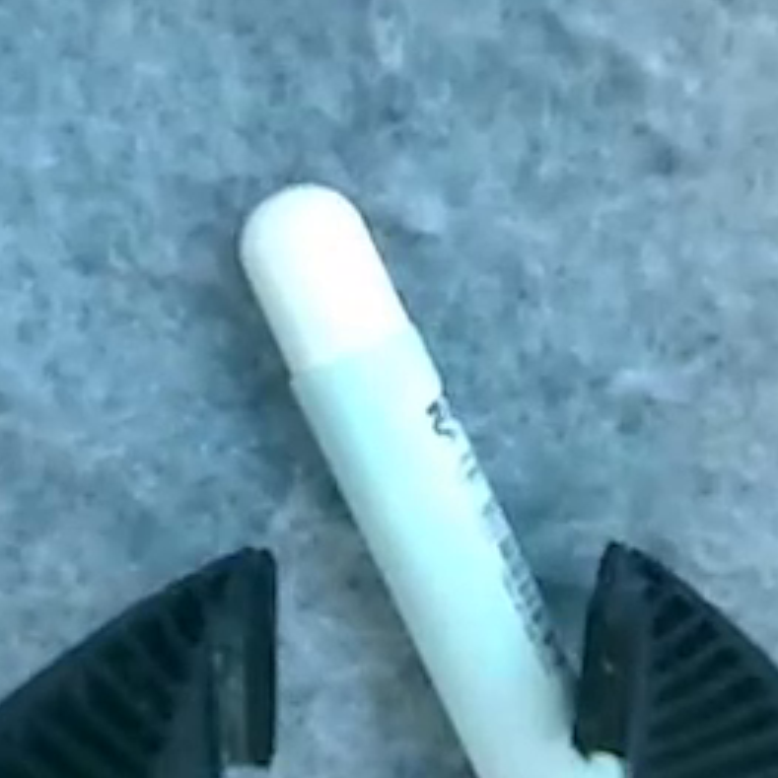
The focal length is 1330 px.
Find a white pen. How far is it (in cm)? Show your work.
Pixel: (383, 406)
Edge pixels: (404, 623), (531, 574)
Apparent size = √((531 - 404)² + (623 - 574)²) = 136 px
True size ≈ 1.2 cm
Distance from the camera = focal length × true size / apparent size = 1330 × 1.2 / 136 = 11.7 cm
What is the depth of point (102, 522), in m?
0.122
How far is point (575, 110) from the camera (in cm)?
12.1
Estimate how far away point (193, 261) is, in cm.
12.0
